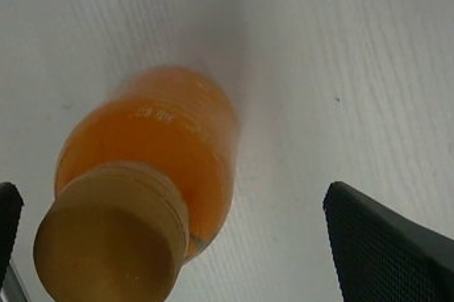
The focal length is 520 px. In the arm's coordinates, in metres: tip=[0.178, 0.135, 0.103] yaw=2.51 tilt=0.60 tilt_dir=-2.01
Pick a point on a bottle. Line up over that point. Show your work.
Bottle: at (146, 166)
Spot straight below the gripper: (165, 218)
Offset right in the picture ≈ -0.006 m
Offset up in the picture ≈ 0.014 m
Picture right, in the arm's axes = (cos(yaw), sin(yaw)) = (cos(2.51), sin(2.51)) = (-0.807, 0.590)
Picture up, in the arm's axes = (-sin(yaw), cos(yaw)) = (-0.590, -0.807)
Move = offset right × picture right + offset up × picture up = -0.006 × (-0.807, 0.590) + 0.014 × (-0.590, -0.807) = (-0.003, -0.015) m
Target = tip + move = (0.178, 0.135) + (-0.003, -0.015) = (0.175, 0.120) m
Length of the move = √((-0.003)² + (-0.015)²) = 0.015 m
Lined up before the move (within 0.02 m)? 0.015 < 0.02, so yes
